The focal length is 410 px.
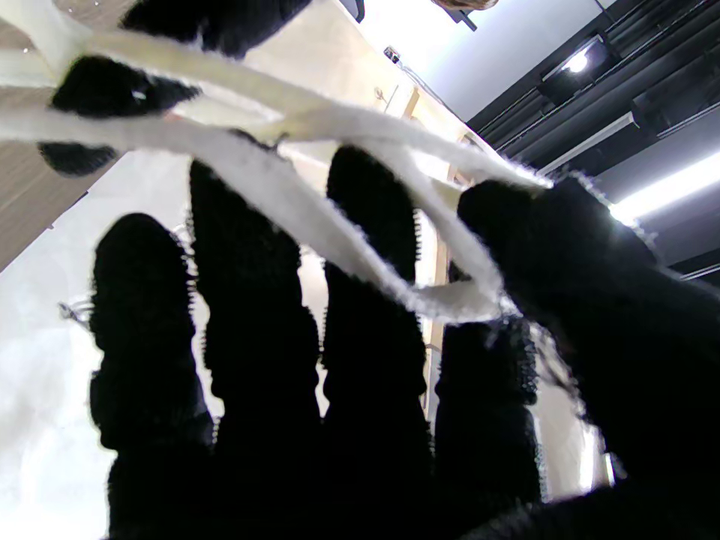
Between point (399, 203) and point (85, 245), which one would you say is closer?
point (399, 203)

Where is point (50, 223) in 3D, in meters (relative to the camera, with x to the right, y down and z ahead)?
(-0.343, -0.051, 0.426)

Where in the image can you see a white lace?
(272, 180)

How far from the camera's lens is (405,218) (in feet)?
0.286

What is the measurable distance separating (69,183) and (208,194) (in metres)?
0.443

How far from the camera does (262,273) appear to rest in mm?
81

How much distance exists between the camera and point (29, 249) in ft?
1.327

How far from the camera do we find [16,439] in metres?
0.337

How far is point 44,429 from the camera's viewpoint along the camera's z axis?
0.354 m

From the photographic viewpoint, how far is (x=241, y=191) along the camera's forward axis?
0.081 m

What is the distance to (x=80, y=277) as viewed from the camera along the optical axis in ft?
1.412

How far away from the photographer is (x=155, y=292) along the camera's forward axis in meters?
0.082

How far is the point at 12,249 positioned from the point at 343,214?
0.446 m

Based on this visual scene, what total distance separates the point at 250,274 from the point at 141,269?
24mm

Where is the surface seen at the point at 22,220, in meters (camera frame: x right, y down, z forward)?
(-0.317, -0.047, 0.359)

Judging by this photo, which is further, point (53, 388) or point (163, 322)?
point (53, 388)

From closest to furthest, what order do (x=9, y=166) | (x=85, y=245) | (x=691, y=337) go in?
(x=691, y=337) < (x=9, y=166) < (x=85, y=245)

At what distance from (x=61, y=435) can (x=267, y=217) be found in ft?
1.375
